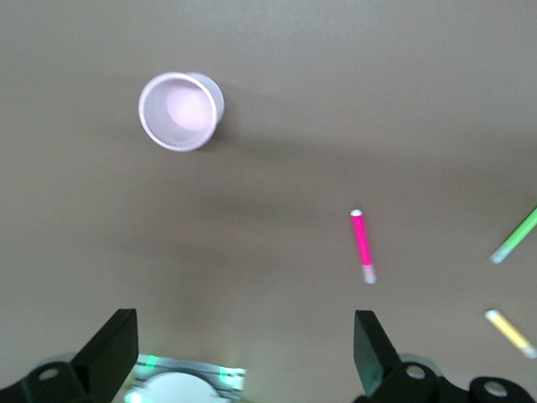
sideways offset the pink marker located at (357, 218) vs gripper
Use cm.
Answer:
right by 14
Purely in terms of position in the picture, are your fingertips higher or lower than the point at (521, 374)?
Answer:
higher
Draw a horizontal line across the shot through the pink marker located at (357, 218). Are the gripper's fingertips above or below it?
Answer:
below
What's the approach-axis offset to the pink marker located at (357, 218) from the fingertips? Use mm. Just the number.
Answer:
405
